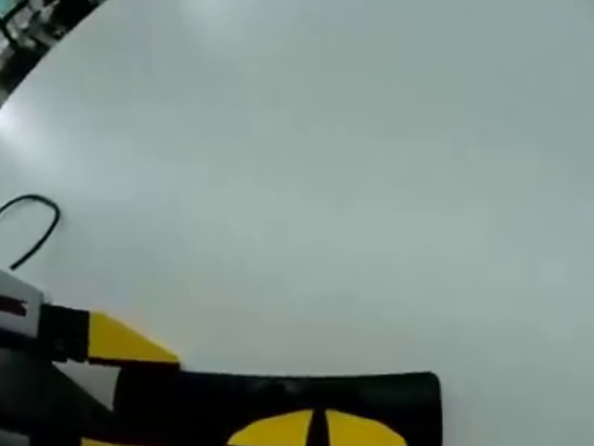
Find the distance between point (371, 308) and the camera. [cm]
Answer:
about 14.9 centimeters
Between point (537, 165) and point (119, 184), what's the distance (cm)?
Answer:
about 28.3 centimeters
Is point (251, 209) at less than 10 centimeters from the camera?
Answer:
no
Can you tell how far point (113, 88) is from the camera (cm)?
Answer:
about 32.4 centimeters
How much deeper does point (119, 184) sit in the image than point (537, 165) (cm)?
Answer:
about 7.1 centimeters
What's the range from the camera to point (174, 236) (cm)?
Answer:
about 19.6 centimeters
